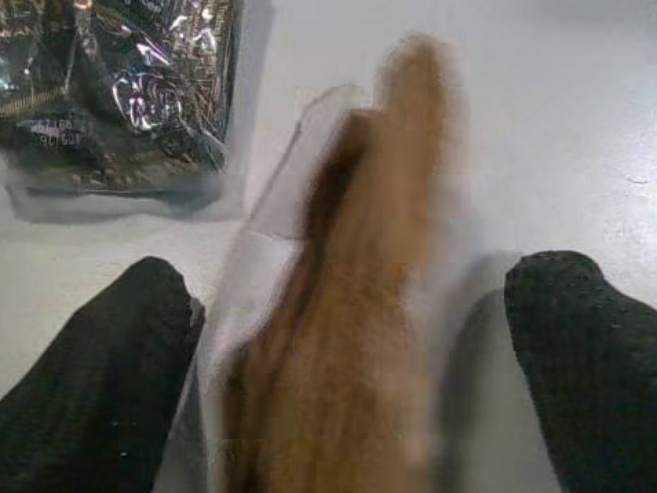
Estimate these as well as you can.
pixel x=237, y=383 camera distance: 0.096 meters
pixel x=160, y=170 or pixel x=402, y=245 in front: pixel x=402, y=245
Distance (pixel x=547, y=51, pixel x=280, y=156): 0.076 meters
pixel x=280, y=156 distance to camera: 0.131 meters
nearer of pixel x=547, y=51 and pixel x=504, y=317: pixel x=504, y=317
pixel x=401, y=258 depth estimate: 0.081 meters
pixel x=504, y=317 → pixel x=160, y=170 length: 0.074 meters
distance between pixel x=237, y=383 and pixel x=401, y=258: 0.037 meters
